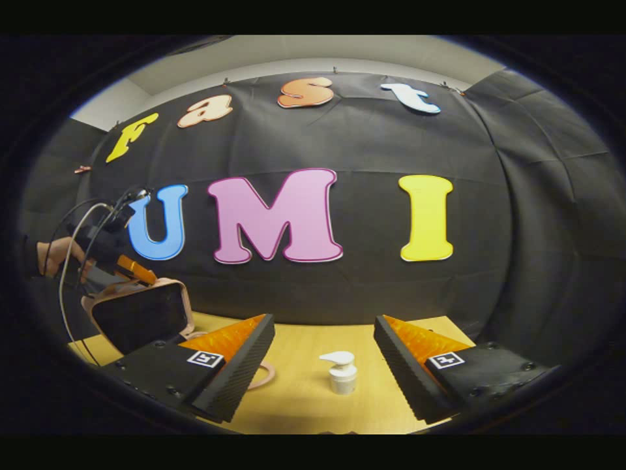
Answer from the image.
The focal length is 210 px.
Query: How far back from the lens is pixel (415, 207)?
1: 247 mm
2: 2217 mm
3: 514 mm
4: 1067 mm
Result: 3
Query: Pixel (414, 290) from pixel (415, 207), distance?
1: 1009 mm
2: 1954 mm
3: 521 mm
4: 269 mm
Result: 4
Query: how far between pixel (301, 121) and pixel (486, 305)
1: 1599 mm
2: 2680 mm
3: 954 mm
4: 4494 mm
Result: 3
